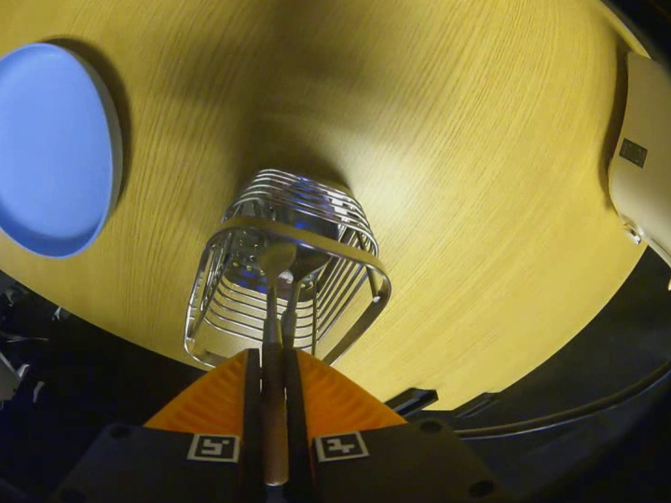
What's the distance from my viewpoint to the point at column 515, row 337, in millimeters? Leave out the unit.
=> 310
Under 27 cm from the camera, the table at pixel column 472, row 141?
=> yes
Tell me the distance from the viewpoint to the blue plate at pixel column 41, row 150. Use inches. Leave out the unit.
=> 5.8
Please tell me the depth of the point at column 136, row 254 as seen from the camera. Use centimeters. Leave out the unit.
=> 22.2
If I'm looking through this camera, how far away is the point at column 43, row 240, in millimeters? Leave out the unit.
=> 189
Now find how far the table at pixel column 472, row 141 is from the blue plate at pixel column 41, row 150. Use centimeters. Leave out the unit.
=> 33.5
